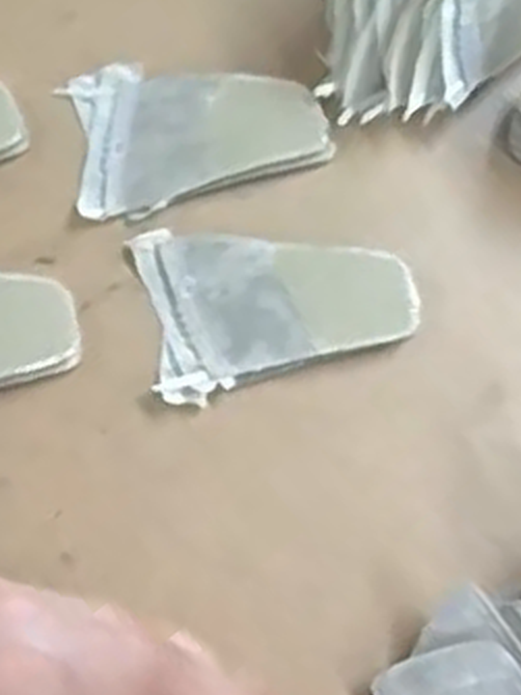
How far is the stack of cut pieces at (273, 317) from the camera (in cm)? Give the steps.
Edges: (156, 319), (412, 271)
Real size ~ 9.4 cm
Size in pixels = sqrt((412 - 156)**2 + (319 - 271)**2) = 260 px
Focal length ~ 1230 px
Depth = focal length * real size / size in pixels = 1230 * 9.4 / 260 = 44.5 cm
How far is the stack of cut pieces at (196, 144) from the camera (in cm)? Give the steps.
Edges: (82, 160), (328, 121)
Real size ~ 9.6 cm
Size in pixels = sqrt((328 - 82)**2 + (160 - 121)**2) = 249 px
Depth = focal length * real size / size in pixels = 1230 * 9.6 / 249 = 47.4 cm
